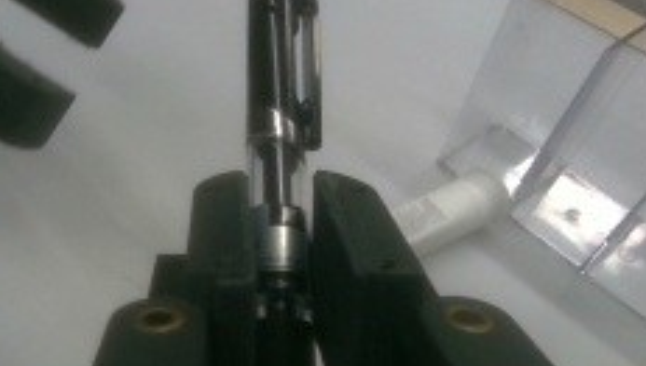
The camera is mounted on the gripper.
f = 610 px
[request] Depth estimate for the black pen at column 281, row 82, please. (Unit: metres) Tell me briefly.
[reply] Around 0.101 metres.
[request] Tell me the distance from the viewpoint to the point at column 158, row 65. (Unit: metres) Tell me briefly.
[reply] Around 0.335 metres.
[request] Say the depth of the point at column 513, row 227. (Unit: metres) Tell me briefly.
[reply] 0.304 metres from the camera.
